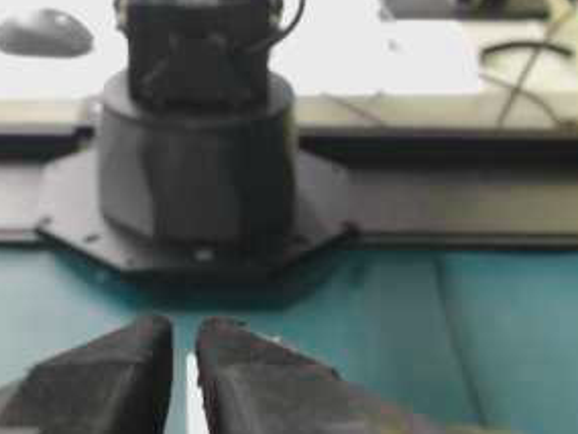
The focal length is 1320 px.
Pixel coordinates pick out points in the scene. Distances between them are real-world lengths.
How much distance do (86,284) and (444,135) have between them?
0.311 meters

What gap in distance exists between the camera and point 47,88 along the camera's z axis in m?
1.092

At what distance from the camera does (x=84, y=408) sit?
0.108 meters

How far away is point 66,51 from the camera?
1.169 metres

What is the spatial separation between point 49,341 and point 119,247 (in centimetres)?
8.0

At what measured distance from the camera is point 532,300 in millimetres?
794

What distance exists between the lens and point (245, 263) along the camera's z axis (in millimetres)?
770

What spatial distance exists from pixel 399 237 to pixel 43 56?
45.0 cm

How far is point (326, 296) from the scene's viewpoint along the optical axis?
2.586ft

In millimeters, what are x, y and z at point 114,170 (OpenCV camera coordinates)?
(-101, -27, 769)

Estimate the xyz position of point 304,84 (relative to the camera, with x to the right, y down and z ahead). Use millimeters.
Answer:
(12, -109, 1110)

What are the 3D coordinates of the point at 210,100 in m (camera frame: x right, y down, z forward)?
(-0.043, -0.063, 0.722)

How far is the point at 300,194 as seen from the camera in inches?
33.53

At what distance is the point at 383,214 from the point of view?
888 mm

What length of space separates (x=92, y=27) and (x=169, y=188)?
0.524 m

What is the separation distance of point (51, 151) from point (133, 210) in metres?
0.204

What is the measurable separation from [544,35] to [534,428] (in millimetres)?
643

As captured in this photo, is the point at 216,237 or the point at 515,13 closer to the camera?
the point at 216,237

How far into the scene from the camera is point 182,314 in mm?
758
